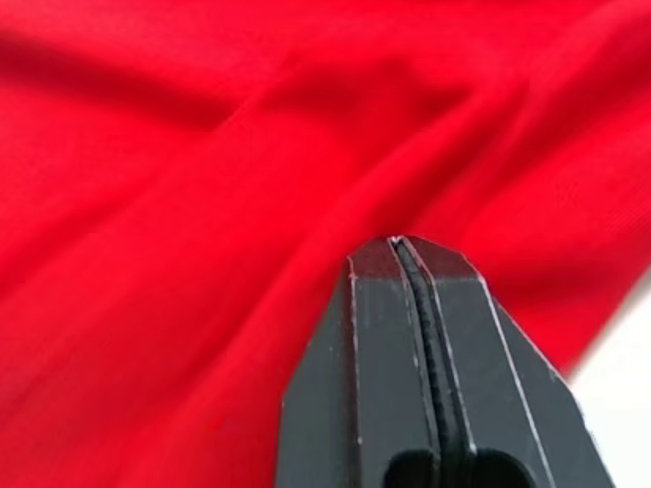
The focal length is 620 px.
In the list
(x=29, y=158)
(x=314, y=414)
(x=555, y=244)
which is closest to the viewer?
(x=314, y=414)

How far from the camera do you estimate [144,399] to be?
0.312 ft

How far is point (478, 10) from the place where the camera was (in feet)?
0.411

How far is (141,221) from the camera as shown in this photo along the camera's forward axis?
4.53 inches

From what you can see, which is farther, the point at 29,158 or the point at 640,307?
the point at 29,158

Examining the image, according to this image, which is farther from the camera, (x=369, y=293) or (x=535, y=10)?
(x=535, y=10)

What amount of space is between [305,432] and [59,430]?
0.052 meters

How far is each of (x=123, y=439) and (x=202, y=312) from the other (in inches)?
0.86

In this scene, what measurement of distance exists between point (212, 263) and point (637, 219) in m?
0.068

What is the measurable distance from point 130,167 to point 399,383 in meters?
0.083

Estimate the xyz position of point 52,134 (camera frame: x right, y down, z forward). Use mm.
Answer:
(-60, -24, 136)

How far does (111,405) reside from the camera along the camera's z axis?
95 millimetres

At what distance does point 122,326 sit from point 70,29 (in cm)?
8.4

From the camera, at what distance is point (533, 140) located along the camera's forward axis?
3.97 inches

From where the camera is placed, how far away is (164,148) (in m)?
0.125

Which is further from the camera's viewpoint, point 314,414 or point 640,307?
point 640,307

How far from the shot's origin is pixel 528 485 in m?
0.056

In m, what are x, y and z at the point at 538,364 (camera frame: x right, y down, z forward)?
(0.022, 0.013, 0.066)

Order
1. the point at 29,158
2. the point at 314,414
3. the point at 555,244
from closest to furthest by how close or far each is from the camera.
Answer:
the point at 314,414 < the point at 555,244 < the point at 29,158

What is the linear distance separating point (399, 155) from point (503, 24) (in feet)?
0.131

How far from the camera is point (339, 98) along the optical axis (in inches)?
4.63

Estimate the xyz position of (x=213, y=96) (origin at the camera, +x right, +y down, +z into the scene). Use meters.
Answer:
(-0.023, -0.030, 0.124)

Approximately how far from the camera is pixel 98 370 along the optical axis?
0.099 meters
